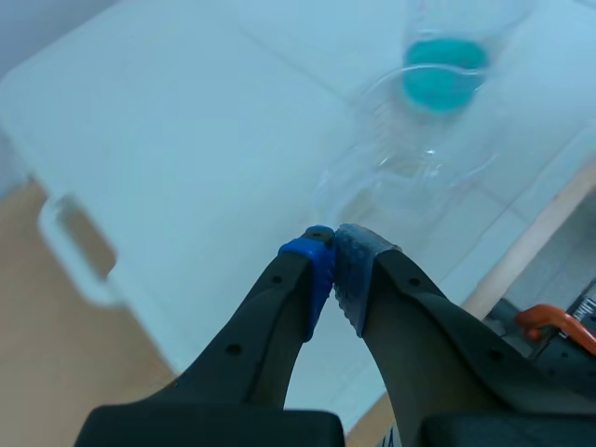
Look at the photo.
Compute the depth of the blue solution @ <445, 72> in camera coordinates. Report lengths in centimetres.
31.5 cm from the camera.
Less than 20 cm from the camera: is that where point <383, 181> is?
no
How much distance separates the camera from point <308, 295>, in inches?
That's 4.2 in.
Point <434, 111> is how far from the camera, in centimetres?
Estimated at 34.5 cm.
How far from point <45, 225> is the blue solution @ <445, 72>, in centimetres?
39.4 cm
